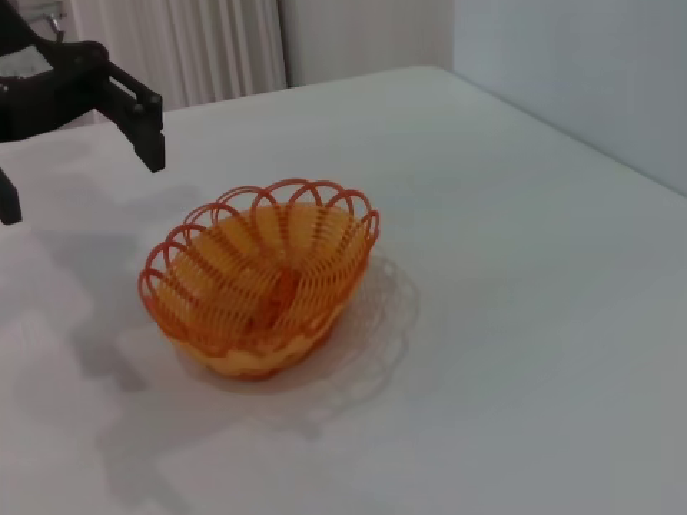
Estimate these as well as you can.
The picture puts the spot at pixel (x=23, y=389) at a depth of 47 cm.
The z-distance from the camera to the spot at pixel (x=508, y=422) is 42 cm.
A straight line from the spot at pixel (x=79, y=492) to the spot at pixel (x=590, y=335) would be 27 cm long.
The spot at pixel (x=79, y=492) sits 40 cm from the camera.
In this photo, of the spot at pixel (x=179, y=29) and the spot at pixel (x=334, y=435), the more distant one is the spot at pixel (x=179, y=29).
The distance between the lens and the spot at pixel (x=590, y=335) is 48 cm.
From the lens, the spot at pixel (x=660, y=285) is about 52 cm away.
